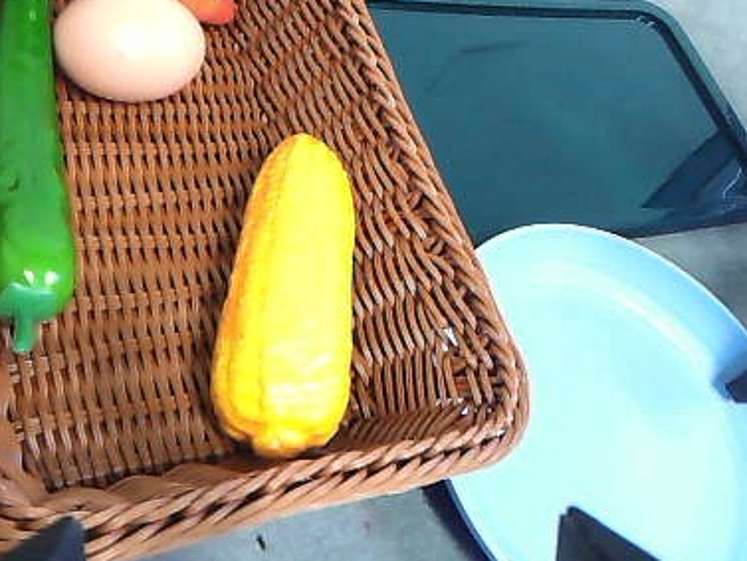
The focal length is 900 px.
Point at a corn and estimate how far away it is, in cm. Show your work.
Position in the image: (286, 296)
Endpoints: (228, 290), (352, 301)
Size in pixels = √((352 - 228)² + (301 - 290)²) = 124 px
True size ≈ 4.5 cm
Depth = focal length × true size / size in pixels = 900 × 4.5 / 124 = 32.7 cm
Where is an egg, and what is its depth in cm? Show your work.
Position in the image: (131, 40)
Endpoints: (54, 44), (205, 44)
Size in pixels = 205 - 54 = 151 px
True size ≈ 5.9 cm
Depth = focal length × true size / size in pixels = 900 × 5.9 / 151 = 35.2 cm
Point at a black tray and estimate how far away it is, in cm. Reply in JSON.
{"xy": [565, 112], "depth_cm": 51.4}
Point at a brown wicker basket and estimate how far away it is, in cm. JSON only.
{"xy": [153, 516], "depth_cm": 24.4}
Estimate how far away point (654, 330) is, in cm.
44.8
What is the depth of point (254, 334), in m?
0.303
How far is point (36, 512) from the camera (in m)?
0.232
